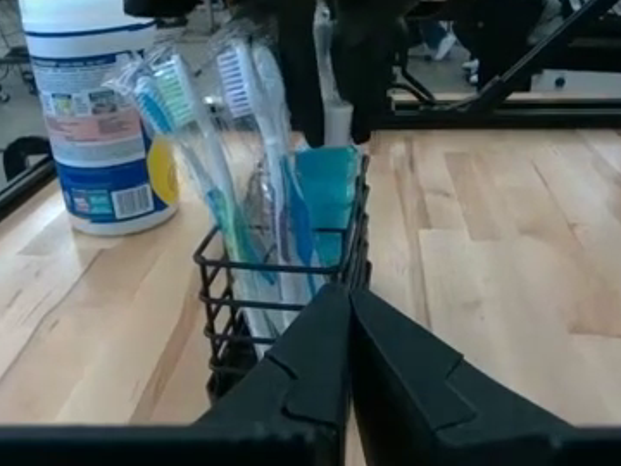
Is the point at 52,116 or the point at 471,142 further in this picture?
the point at 471,142

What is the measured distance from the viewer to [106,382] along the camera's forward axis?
13.53 inches

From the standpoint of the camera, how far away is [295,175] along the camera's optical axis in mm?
272

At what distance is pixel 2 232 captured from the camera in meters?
0.513

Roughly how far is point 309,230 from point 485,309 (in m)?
0.176

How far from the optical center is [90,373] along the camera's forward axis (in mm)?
350

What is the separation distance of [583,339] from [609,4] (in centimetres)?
48.2

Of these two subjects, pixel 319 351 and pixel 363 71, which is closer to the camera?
pixel 319 351

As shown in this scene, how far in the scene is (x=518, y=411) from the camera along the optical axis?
63mm

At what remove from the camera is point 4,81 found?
3553 mm

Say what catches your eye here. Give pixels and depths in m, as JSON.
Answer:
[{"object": "caddy", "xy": [283, 270], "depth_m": 0.269}]

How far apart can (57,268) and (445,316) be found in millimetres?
311

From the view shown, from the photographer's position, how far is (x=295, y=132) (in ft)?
0.932

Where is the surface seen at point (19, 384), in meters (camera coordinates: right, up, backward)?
(-0.180, -0.093, -0.344)

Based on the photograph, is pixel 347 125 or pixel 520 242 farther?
pixel 520 242

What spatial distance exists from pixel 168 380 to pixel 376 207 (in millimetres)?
270

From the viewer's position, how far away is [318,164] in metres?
0.291

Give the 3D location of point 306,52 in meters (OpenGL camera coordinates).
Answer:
(-0.002, 0.086, -0.265)
